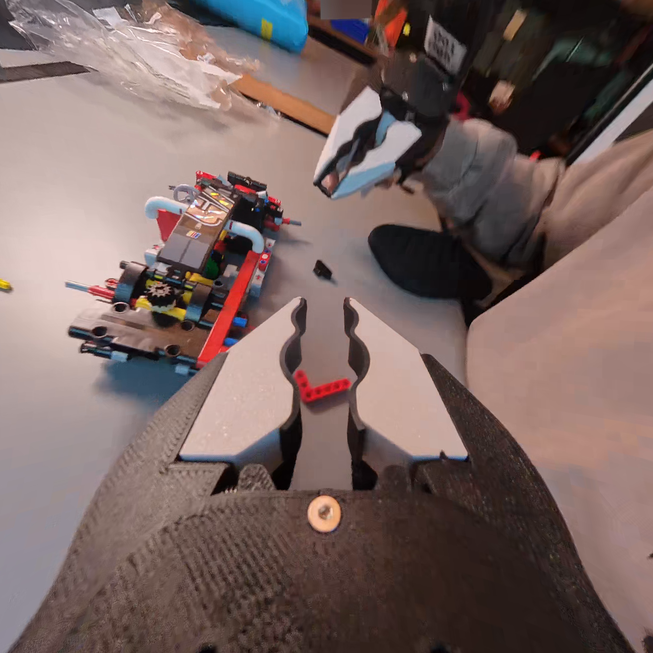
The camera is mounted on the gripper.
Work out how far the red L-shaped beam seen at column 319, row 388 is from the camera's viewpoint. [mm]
That's 196 mm.

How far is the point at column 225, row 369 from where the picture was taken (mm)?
Around 88 mm.

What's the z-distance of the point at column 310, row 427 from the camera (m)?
Its depth is about 0.184 m.

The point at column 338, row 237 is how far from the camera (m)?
Depth: 0.345 m.

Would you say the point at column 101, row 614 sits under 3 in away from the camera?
yes

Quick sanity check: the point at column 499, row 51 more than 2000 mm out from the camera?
yes

